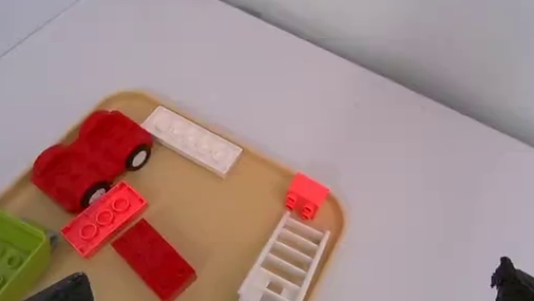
### Find the real distance, not the image one, between the red car at (93,157) and the wooden tray at (337,215). (Unit: cm) Roughly is fine.
Approximately 22cm.

